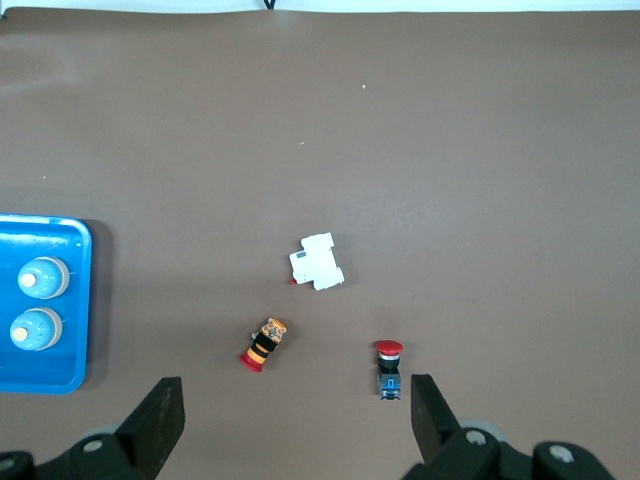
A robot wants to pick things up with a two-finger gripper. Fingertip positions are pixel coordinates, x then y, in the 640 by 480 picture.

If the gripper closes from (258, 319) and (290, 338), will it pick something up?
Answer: Yes

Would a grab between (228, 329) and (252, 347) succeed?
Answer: No

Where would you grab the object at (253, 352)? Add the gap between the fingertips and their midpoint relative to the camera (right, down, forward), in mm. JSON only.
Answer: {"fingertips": [[248, 330], [281, 351]], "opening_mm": 59, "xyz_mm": [-87, 150, 584]}

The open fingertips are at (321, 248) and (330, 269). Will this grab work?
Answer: No

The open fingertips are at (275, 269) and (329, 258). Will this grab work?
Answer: No

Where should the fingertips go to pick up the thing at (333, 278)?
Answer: [[287, 271], [339, 254]]

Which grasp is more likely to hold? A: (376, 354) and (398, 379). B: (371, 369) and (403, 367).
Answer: B

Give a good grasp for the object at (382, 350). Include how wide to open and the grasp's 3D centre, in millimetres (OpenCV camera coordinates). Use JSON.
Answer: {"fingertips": [[371, 366], [404, 366]], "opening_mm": 50, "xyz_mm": [98, 188, 580]}

